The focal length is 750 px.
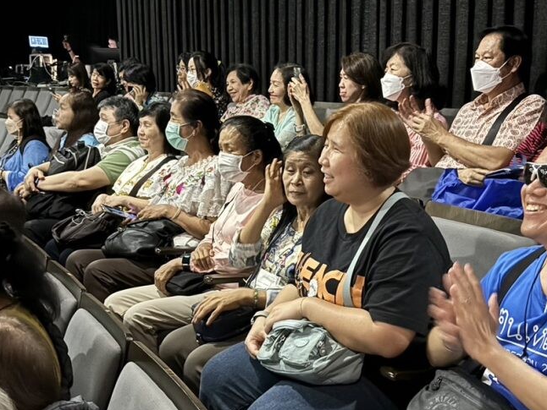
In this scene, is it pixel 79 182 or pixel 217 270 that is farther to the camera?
pixel 79 182

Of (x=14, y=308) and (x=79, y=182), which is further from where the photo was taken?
(x=79, y=182)

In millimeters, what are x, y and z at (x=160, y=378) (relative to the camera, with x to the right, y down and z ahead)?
(-229, 352, 1516)

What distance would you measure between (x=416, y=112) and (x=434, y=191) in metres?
0.43

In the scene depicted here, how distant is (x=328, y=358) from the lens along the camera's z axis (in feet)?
5.91

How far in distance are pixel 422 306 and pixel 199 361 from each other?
0.88m

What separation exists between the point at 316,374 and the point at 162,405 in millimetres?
499

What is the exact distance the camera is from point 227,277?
114 inches

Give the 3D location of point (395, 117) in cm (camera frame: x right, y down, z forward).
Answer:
(33, -24, 206)

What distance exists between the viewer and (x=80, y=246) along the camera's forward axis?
3868 mm

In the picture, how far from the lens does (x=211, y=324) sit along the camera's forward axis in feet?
7.84

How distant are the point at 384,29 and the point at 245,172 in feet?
6.42

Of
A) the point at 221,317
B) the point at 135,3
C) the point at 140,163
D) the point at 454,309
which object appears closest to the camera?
the point at 454,309

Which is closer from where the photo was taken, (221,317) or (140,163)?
(221,317)

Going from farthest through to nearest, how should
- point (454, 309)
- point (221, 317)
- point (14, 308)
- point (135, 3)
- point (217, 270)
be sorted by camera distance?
point (135, 3), point (217, 270), point (221, 317), point (14, 308), point (454, 309)

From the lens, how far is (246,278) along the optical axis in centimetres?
286

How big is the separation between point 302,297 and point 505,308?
0.56 meters

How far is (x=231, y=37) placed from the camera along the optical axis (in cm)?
646

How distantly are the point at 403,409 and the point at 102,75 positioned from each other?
17.7 ft

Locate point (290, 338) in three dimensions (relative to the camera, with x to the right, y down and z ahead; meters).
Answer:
(0.04, 0.34, 1.89)

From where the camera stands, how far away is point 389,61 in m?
3.62

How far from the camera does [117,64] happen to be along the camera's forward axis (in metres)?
8.45

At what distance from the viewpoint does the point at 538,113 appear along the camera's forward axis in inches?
115
